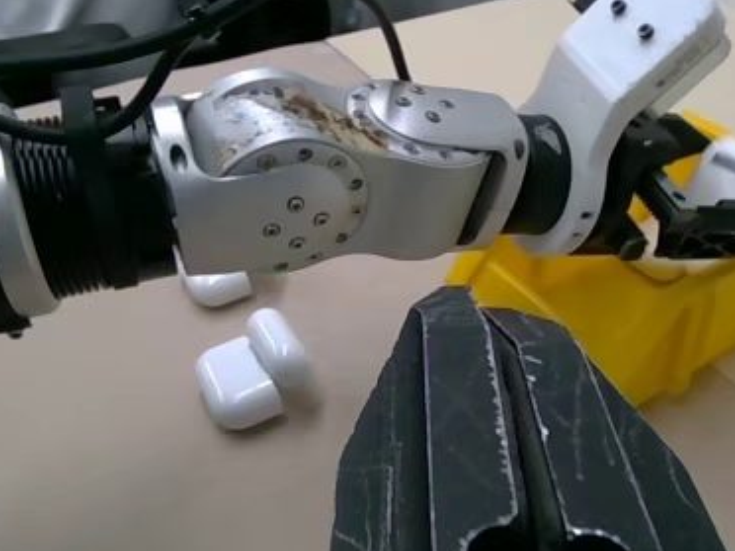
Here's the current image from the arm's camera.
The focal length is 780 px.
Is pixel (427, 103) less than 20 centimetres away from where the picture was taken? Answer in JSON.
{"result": false}
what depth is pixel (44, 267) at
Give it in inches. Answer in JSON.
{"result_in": 9.7}
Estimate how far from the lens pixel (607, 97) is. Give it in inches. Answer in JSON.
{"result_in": 10.6}
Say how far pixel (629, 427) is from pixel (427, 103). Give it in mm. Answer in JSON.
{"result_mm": 217}
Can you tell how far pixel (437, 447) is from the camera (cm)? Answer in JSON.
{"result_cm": 6.5}
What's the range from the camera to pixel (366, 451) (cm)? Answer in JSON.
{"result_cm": 6.7}
